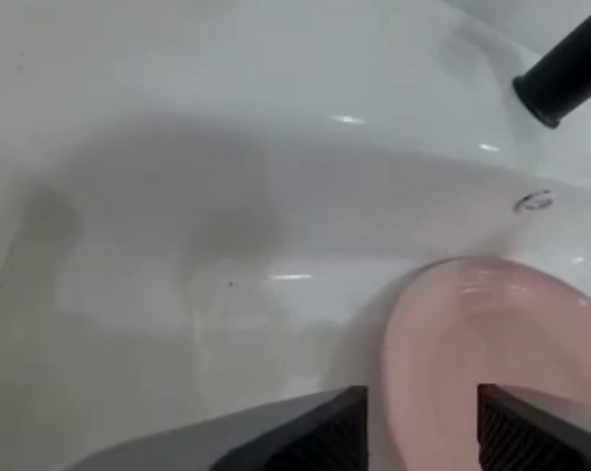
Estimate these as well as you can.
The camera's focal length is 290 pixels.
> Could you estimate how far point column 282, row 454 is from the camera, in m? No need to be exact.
It's 0.06 m away.
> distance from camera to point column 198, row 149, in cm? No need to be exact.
11 cm.
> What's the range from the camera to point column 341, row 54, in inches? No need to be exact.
Around 5 in.
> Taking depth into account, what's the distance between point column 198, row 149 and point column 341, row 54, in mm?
approx 72 mm
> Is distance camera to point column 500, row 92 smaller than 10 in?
yes
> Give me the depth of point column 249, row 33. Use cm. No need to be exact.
Around 11 cm.
